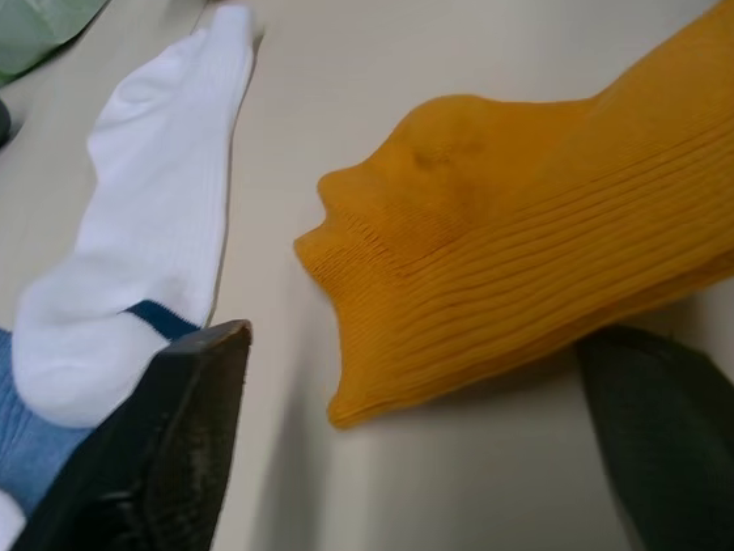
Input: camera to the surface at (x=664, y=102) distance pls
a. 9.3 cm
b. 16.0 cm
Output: a
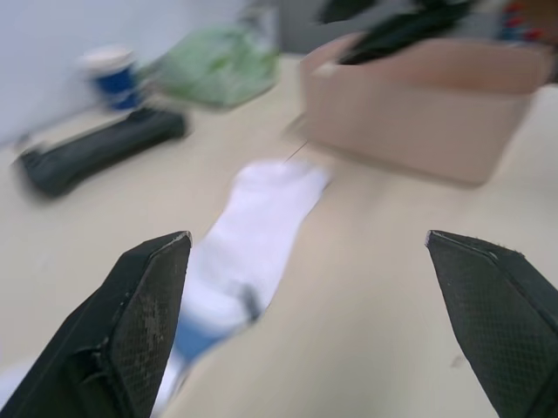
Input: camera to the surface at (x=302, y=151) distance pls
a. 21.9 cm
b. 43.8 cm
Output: b
